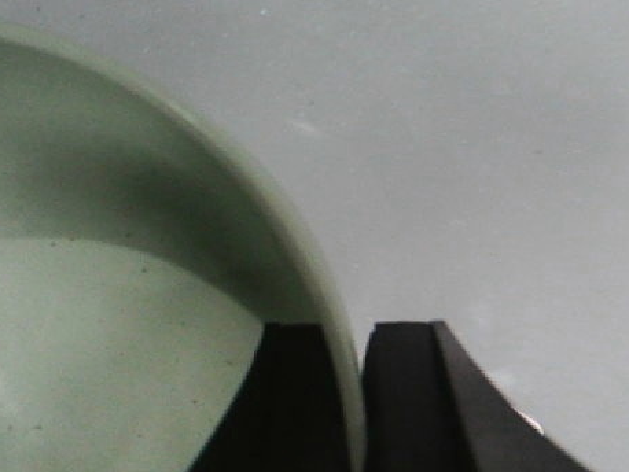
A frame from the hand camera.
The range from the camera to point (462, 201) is 0.200 m.
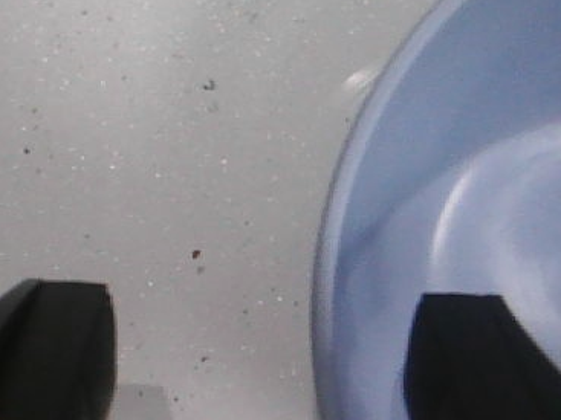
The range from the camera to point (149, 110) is 0.166 m.
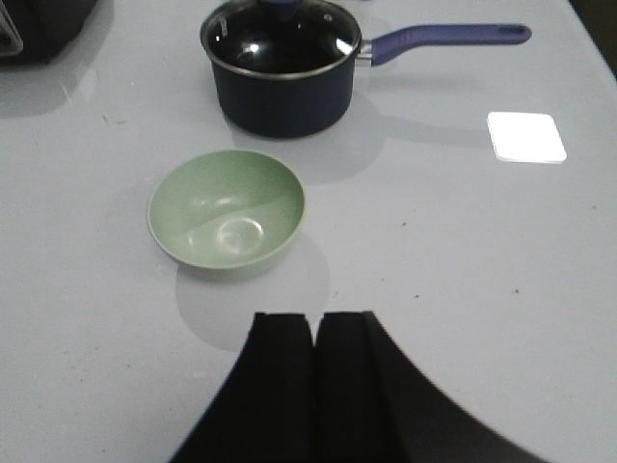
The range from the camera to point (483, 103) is 0.576 m.
